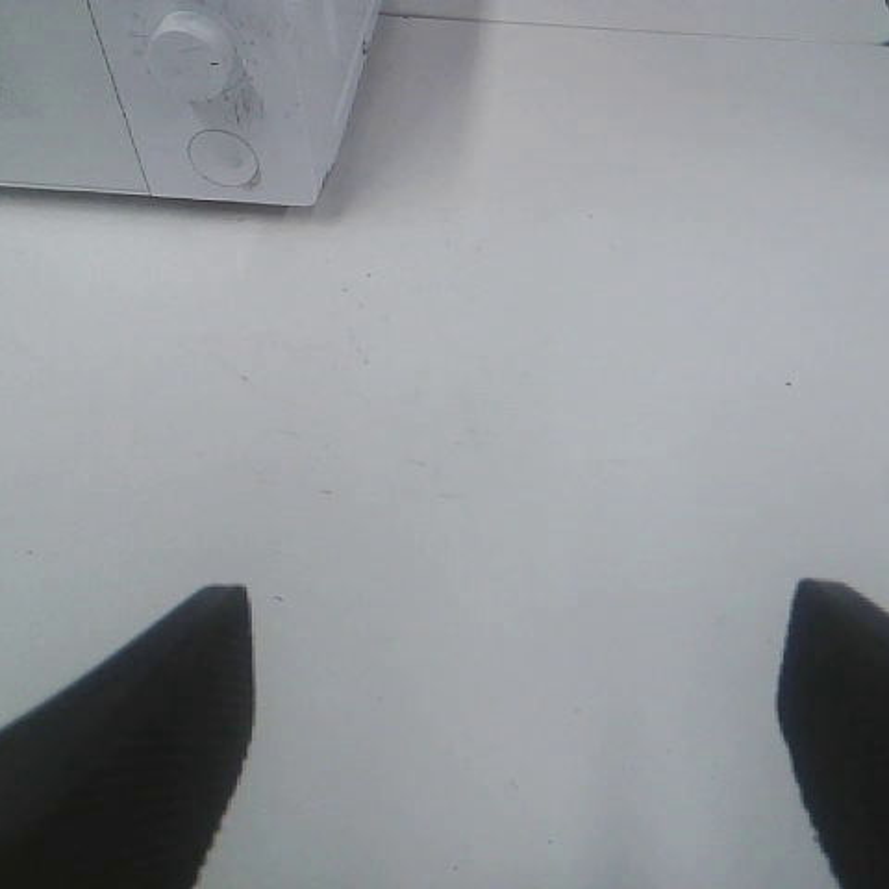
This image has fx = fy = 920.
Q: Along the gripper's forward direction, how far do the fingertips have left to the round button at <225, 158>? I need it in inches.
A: 16.2 in
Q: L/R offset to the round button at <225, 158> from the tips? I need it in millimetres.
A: 148 mm left
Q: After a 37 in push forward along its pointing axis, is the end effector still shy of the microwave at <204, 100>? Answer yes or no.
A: no
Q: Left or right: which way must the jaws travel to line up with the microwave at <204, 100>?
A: left
